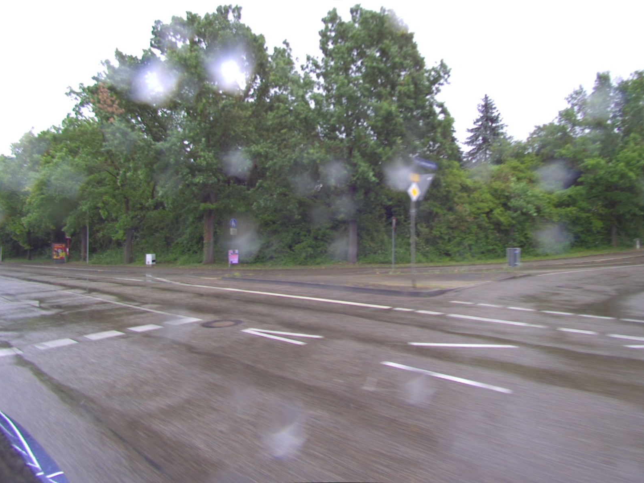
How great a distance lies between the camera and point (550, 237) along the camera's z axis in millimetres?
28707

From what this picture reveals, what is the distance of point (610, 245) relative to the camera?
30.9m

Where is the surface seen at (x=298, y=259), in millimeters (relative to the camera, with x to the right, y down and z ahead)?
(-1578, 1136, 27061)

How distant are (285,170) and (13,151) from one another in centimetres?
3988

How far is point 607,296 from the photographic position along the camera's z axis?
10666mm

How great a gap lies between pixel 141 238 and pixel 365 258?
88.5 feet

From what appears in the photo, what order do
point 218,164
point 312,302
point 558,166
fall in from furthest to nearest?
point 558,166, point 218,164, point 312,302

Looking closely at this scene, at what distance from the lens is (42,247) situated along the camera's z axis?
63.8 m

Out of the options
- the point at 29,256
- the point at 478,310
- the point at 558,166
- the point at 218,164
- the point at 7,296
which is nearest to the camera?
the point at 478,310

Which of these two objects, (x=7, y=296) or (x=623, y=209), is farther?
(x=623, y=209)

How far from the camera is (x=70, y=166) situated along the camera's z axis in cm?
3019

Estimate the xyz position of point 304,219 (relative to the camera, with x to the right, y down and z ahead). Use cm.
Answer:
(-123, -156, 2905)

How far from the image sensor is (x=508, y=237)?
90.3 ft

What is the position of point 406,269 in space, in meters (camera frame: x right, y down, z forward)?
(5.12, 1.65, 24.04)

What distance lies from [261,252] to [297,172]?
7066mm

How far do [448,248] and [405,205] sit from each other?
19.6 ft

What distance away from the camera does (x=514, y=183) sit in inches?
1243

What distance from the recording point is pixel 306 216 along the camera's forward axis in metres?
29.0

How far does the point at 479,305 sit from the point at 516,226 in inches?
776

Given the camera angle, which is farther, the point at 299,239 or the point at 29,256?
the point at 29,256

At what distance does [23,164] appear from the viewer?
1854 inches

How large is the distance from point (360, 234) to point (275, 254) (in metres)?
6.21

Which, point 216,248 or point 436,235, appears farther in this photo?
point 216,248
